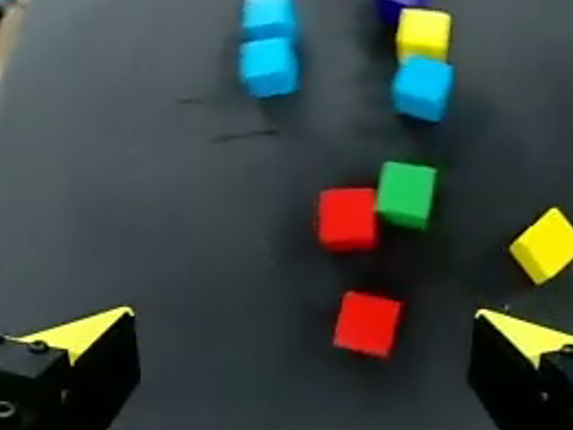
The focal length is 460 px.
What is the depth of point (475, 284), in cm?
25.7
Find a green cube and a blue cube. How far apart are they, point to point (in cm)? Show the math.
Green cube: pixel (405, 183), depth ≈ 26.3 cm
Blue cube: pixel (424, 82), depth ≈ 28.5 cm
Gap across the image ≈ 6.5 cm
Depth gap = 28.5 - 26.3 = 2.2 cm
Total distance = sqrt(gap across the image^2 + depth gap^2) = sqrt(6.5^2 + 2.2^2) = 6.9 cm
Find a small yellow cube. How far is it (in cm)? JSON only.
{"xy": [424, 29], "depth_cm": 30.1}
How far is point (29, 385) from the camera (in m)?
0.06
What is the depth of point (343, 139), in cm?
31.5
